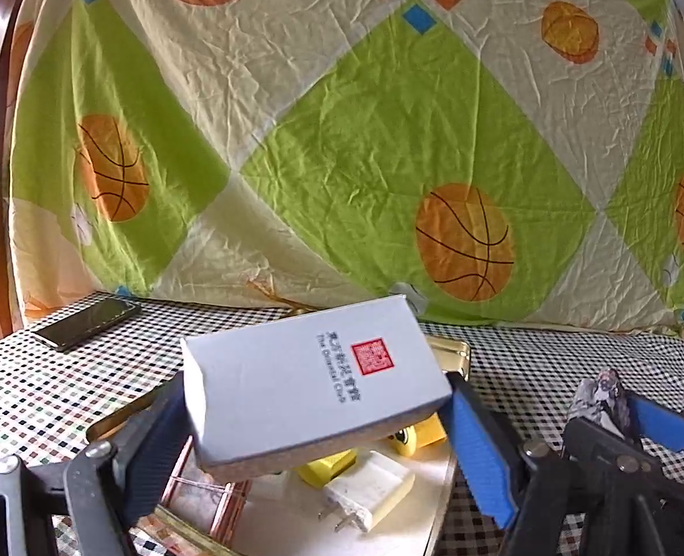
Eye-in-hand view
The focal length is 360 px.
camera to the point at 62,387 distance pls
24.6cm
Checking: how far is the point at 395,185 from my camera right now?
43.7cm
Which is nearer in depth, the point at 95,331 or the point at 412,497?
The point at 412,497
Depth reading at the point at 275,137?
41.7cm
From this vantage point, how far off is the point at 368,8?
37.3cm
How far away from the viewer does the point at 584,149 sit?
42.4cm
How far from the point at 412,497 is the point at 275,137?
41.1cm
